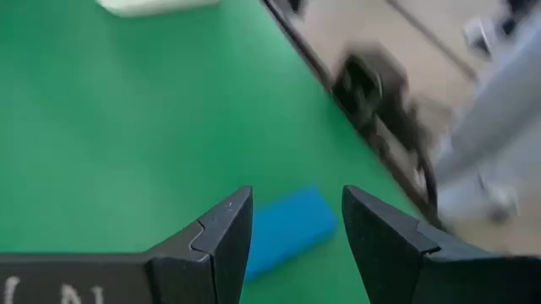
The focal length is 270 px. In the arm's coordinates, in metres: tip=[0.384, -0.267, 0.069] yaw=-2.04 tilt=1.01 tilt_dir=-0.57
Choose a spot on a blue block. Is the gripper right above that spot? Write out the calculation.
Blue block: at (291, 227)
Where the gripper would land: (278, 243)
Error right in the picture ≈ 0.007 m
Error up in the picture ≈ 0.009 m
Picture right, in the arm's axes = (cos(yaw), sin(yaw)) = (cos(-2.04), sin(-2.04)) = (-0.452, -0.892)
Picture up, in the arm's axes = (-sin(yaw), cos(yaw)) = (0.892, -0.452)
Move = error right * picture right + error up * picture up = 0.007 * (-0.452, -0.892) + 0.009 * (0.892, -0.452) = (0.005, -0.010) m
Goal = tip + move = (0.384, -0.267) + (0.005, -0.010) = (0.389, -0.277) m
Distance to move = sqrt(0.005^2 + (-0.010)^2) = 0.011 m
Lined up (within 0.02 m)? 0.011 < 0.02, so yes
